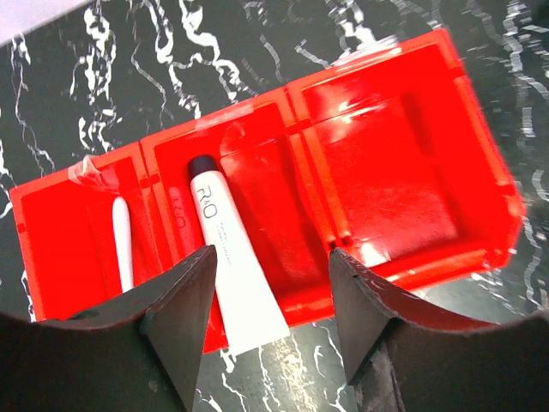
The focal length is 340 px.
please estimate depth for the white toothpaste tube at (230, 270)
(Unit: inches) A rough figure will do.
11

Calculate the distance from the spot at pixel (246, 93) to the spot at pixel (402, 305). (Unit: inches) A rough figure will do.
12

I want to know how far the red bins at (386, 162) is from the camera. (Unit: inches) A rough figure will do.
12

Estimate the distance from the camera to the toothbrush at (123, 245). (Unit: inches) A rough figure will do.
12

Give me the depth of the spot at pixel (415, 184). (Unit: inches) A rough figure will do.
12

